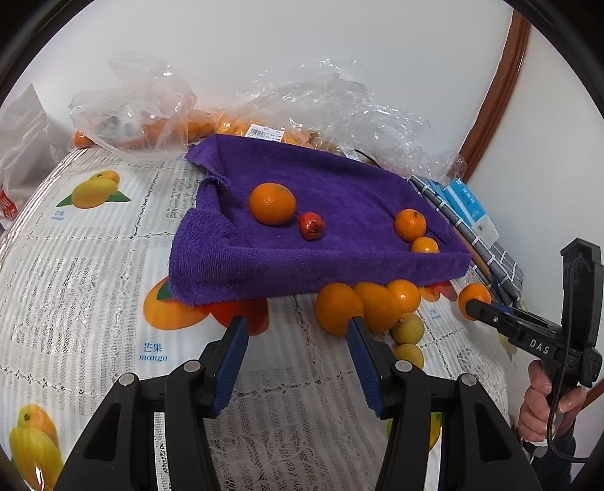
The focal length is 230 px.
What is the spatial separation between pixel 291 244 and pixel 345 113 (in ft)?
1.159

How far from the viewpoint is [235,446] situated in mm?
85

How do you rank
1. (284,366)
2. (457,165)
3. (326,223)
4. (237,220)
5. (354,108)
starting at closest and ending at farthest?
1. (284,366)
2. (237,220)
3. (326,223)
4. (354,108)
5. (457,165)

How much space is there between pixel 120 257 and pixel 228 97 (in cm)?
35.1

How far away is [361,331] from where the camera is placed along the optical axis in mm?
95

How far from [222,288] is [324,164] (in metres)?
0.259

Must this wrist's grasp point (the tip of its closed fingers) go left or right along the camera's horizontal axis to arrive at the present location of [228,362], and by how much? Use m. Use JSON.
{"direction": "left", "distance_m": 0.027}

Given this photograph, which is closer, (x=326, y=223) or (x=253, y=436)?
(x=253, y=436)

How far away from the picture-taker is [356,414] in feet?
0.380

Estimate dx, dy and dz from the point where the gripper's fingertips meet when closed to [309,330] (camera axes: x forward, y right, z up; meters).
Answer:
(0.020, 0.008, -0.010)

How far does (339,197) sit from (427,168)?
1.241 ft

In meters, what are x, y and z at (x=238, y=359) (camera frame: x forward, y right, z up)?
(0.093, -0.026, -0.043)

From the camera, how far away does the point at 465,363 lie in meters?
0.169

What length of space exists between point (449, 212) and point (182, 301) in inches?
15.60

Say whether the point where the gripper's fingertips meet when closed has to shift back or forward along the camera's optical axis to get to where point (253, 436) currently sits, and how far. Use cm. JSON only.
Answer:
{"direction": "back", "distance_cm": 3.8}

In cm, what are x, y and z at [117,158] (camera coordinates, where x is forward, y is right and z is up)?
(20.4, -22.7, 13.0)

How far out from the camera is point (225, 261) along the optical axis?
0.122 meters

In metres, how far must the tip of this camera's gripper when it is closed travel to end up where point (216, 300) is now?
0.052

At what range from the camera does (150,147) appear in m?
0.221

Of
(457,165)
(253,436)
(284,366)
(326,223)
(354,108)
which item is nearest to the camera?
(253,436)

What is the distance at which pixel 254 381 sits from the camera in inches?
4.50

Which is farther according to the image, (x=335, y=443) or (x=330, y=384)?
(x=330, y=384)

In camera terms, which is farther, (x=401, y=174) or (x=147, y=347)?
(x=401, y=174)

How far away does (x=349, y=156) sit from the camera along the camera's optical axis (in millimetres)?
368

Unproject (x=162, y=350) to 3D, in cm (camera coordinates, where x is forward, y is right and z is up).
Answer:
(10.7, -7.5, -4.9)

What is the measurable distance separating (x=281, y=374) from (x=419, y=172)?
55.3 centimetres

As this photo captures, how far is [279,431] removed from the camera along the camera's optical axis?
0.323 feet
